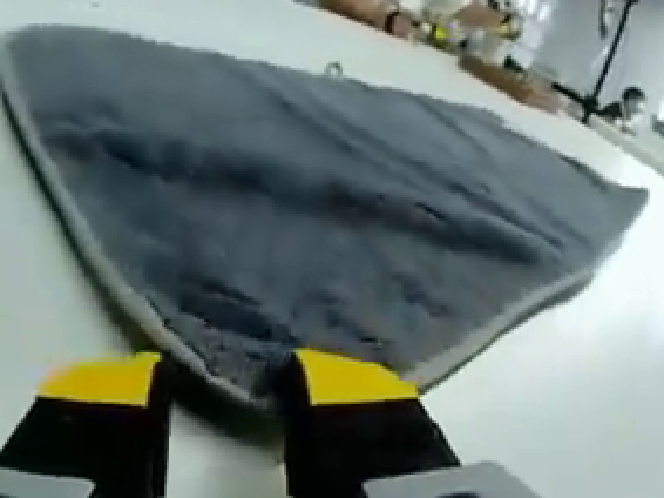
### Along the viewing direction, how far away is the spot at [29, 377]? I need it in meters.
0.102 m

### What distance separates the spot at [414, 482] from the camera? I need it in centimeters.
7.5 cm

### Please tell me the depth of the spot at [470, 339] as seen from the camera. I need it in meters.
0.196 m

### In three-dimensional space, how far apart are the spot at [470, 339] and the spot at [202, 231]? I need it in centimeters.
11.4 cm

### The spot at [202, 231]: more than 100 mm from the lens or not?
yes

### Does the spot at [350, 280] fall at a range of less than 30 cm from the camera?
yes

